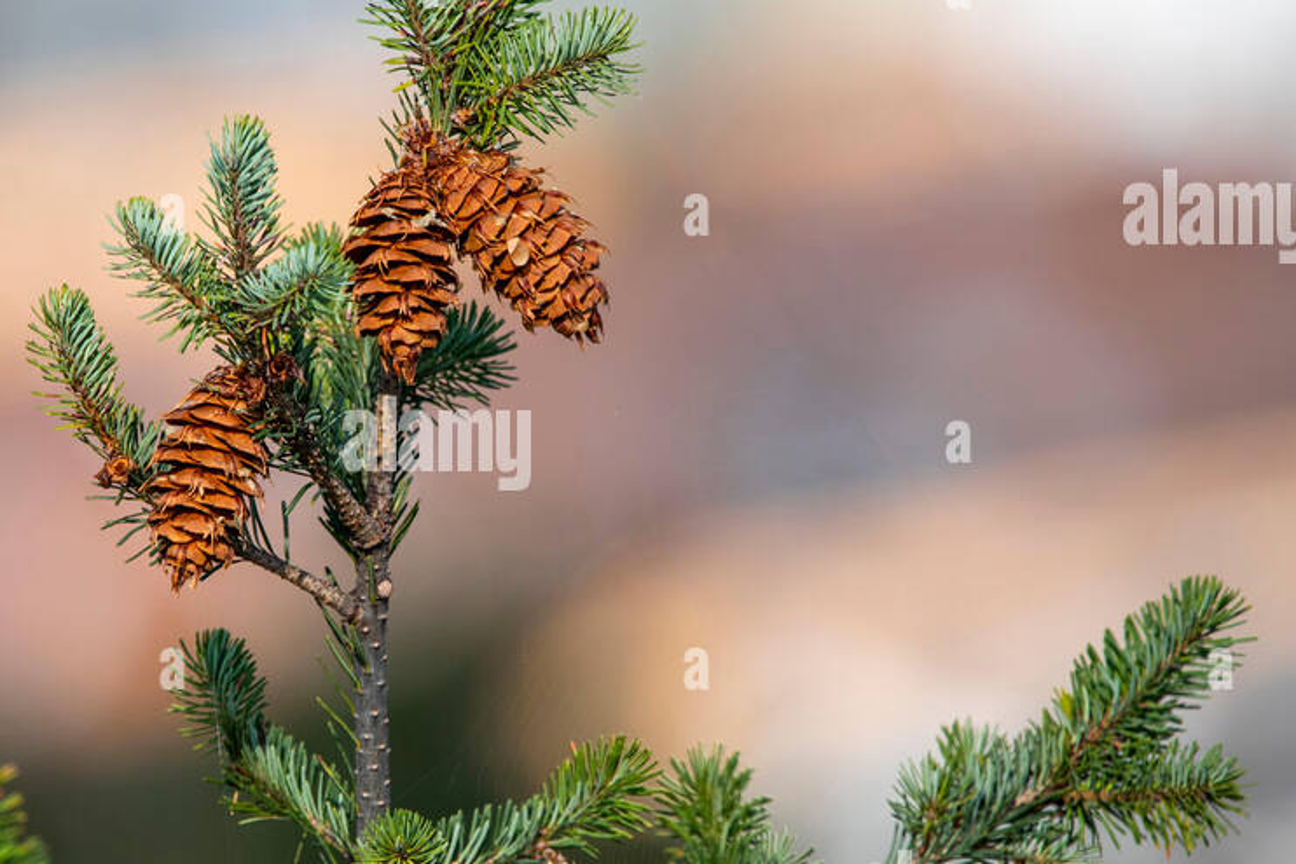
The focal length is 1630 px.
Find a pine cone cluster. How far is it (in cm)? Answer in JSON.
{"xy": [474, 229], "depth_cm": 43.2}
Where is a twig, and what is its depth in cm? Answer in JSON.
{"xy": [378, 758], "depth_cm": 47.3}
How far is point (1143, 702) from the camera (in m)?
0.432
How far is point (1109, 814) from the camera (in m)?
0.435
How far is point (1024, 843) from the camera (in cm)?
43.9
